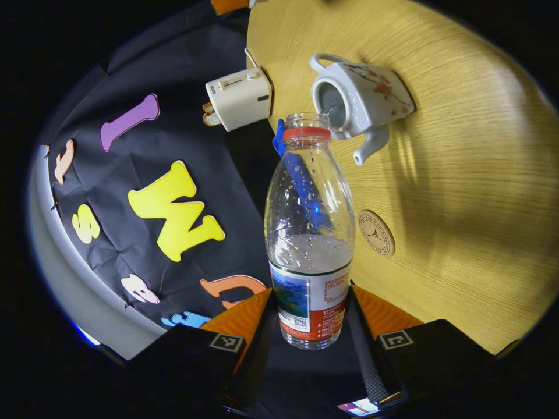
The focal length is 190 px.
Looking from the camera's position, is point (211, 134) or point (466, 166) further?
point (211, 134)

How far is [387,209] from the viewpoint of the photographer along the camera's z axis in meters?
0.219

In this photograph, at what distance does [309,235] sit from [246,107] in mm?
442

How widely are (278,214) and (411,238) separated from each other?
19.0 centimetres

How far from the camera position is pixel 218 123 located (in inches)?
24.39

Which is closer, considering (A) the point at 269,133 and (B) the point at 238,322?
(B) the point at 238,322

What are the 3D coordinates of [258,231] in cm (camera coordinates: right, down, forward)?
(-8.0, 9.0, 67.9)

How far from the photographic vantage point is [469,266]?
100 millimetres

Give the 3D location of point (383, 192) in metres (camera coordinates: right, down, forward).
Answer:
(0.132, -0.026, 0.211)

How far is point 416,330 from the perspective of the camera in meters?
0.051

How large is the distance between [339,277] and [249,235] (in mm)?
600

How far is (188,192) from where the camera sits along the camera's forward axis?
64.7 cm

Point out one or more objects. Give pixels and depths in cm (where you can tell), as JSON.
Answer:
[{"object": "white toaster", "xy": [240, 98], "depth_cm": 35.9}, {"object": "teapot", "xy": [364, 102]}, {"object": "water bottle", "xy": [310, 233]}, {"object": "round coaster", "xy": [376, 233]}]

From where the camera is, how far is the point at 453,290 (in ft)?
0.419

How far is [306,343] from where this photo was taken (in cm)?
11.3

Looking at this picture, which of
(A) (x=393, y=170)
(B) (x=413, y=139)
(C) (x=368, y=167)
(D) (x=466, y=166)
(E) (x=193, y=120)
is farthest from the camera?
(E) (x=193, y=120)

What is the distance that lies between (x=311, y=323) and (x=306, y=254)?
0.064 metres

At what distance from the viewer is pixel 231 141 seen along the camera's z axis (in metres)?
0.632
